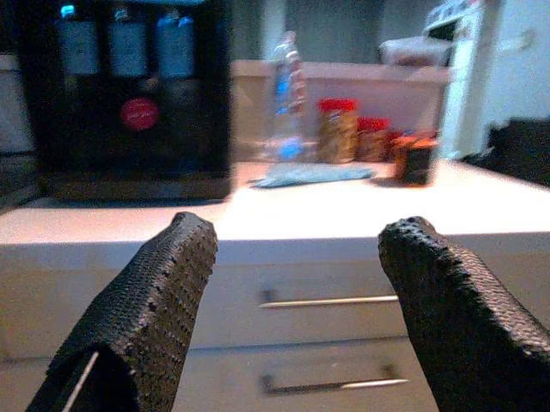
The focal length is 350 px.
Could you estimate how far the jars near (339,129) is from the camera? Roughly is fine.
That's 79 cm.
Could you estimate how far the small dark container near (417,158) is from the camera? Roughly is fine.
That's 61 cm.
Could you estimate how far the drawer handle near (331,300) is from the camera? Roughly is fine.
That's 42 cm.
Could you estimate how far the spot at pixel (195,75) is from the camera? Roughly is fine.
That's 48 cm.
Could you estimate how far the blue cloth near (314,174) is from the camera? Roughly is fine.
That's 65 cm.
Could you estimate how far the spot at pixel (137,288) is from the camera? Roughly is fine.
That's 7 cm.
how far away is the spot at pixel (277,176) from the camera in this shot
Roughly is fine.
It's about 64 cm away.
